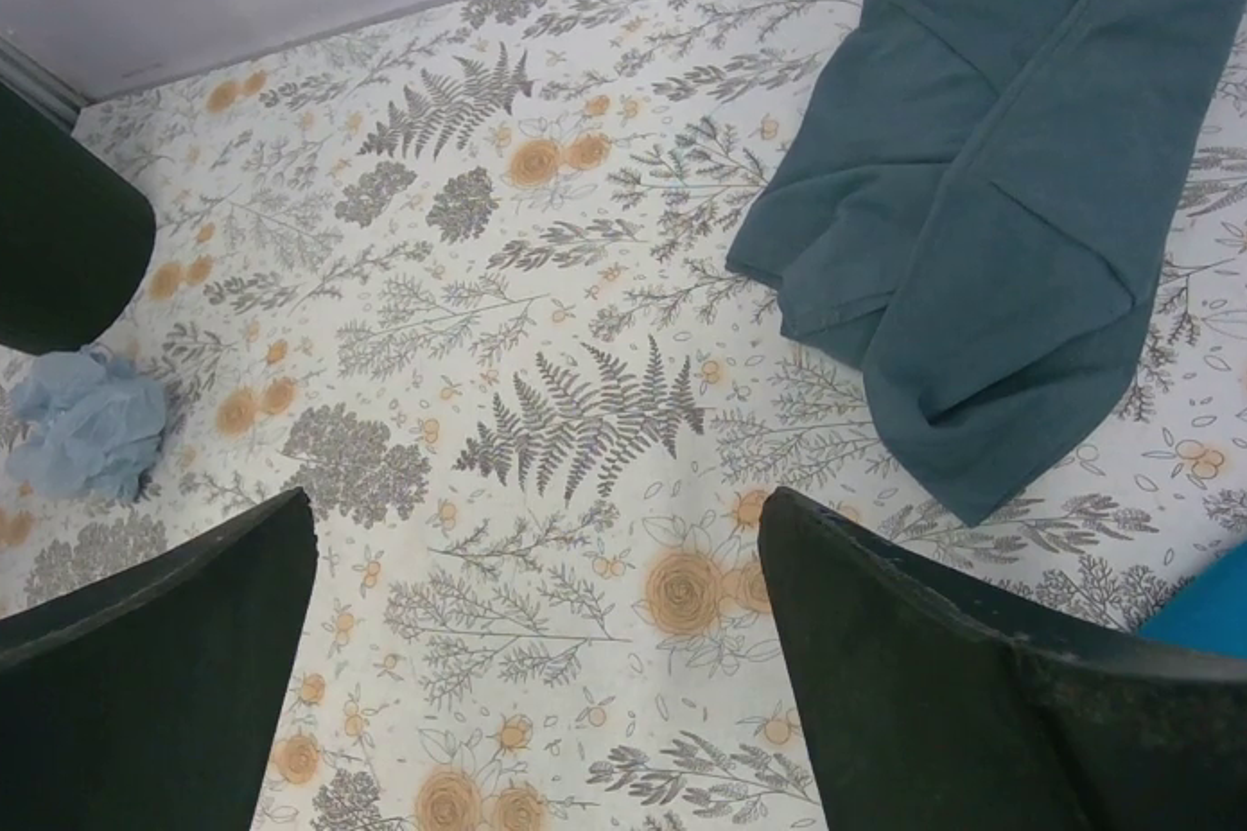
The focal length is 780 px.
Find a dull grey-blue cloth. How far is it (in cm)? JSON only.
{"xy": [953, 234], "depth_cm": 35.0}
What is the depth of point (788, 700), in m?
0.360
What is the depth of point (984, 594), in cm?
9.2
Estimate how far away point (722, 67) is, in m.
0.505
